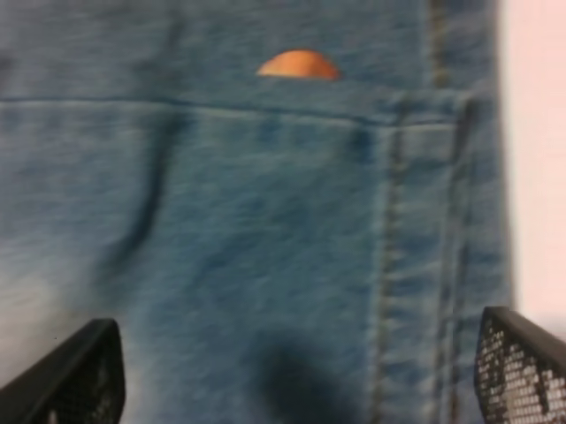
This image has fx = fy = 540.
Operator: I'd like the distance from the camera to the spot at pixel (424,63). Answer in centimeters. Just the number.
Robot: 17.1
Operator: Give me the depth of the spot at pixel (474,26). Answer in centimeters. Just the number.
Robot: 16.8
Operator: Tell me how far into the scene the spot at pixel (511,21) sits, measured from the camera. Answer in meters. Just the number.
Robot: 0.166
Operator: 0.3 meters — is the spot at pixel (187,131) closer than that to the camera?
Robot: yes
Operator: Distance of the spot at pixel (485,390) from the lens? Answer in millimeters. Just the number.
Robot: 112
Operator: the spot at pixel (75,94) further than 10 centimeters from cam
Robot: yes
